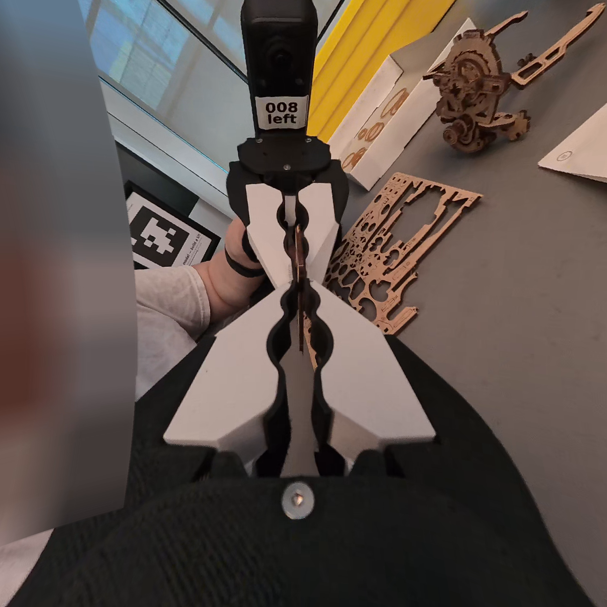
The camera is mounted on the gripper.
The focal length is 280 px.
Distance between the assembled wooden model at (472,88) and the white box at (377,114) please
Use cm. 29.3 centimetres.
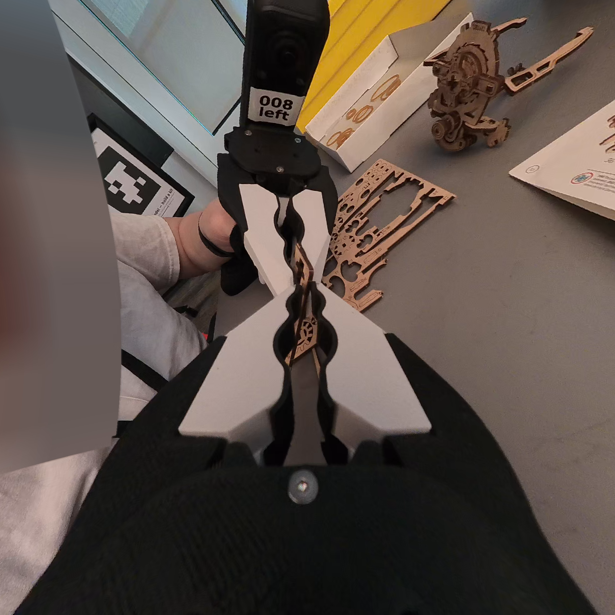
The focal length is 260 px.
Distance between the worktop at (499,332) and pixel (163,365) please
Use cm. 33.3 centimetres.
